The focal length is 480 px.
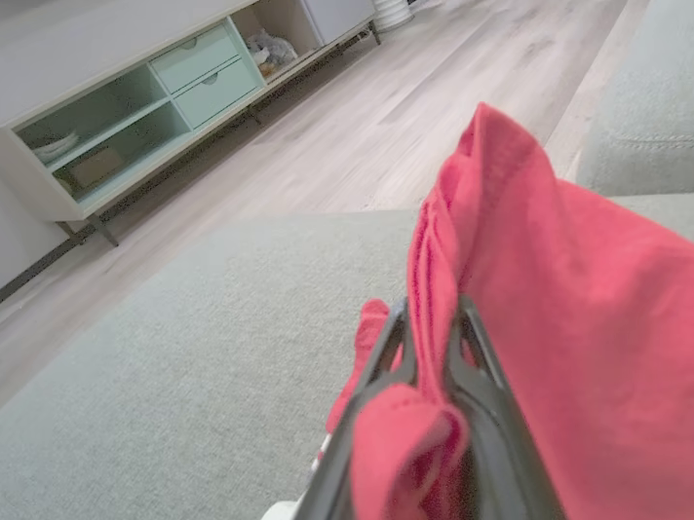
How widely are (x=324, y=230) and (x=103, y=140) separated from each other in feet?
5.98

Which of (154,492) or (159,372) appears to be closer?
(154,492)

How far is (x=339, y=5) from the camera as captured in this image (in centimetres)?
260.6

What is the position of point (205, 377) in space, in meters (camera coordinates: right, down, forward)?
(-0.086, 0.073, 0.313)

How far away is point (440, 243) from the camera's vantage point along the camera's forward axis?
0.333 feet

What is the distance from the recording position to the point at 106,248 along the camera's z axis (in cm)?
197.9

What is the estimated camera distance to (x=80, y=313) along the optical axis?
5.177 ft

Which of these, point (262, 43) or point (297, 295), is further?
point (262, 43)

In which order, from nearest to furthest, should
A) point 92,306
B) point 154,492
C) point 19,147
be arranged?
point 154,492 → point 92,306 → point 19,147

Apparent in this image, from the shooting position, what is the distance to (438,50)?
2249 mm

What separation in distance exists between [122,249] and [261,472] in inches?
71.79

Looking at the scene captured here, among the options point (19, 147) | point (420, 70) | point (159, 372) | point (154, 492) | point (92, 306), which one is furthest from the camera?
point (420, 70)

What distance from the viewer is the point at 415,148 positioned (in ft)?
4.78

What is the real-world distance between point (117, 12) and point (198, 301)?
7.342 feet

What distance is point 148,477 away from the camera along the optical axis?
264 millimetres

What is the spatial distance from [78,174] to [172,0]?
3.121ft

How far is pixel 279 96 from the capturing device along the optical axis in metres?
2.84

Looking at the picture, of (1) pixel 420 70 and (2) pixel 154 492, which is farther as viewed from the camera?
(1) pixel 420 70

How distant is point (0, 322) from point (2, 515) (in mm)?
1820

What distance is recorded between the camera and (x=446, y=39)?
233.7cm

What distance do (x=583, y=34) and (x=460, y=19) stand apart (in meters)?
1.09

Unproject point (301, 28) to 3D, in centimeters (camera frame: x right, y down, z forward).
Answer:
(-22.4, -118.9, 256.5)

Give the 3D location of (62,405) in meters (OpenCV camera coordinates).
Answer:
(-0.203, 0.106, 0.378)
